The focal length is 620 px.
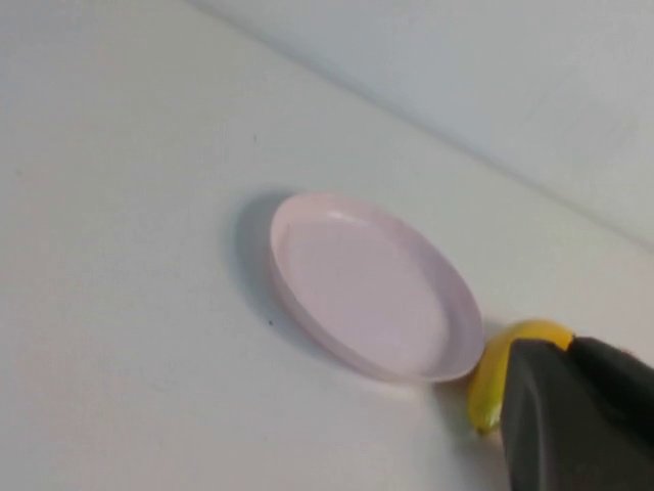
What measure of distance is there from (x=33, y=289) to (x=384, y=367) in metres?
0.20

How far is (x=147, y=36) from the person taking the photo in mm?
587

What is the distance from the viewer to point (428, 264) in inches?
20.28

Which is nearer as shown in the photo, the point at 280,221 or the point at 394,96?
the point at 280,221

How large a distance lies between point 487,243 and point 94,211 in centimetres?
38.7

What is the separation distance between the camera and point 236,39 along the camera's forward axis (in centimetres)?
68.5

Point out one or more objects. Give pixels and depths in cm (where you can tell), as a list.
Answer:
- pink plate [373,287]: 46.4 cm
- thinner banana [500,377]

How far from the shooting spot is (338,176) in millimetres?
572

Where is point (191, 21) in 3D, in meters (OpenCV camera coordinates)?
(-0.139, -0.246, 0.658)

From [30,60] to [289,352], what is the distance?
11.81 inches

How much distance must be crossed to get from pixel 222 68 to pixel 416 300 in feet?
1.03

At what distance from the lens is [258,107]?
0.59m

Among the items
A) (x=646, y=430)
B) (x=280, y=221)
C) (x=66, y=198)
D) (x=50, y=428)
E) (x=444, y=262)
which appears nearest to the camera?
(x=646, y=430)

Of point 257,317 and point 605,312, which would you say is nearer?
point 257,317

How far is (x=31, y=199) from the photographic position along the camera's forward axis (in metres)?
0.36

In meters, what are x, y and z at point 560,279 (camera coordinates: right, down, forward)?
(0.244, 0.027, 0.639)

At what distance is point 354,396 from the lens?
1.232 ft

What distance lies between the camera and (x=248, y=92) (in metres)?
0.61
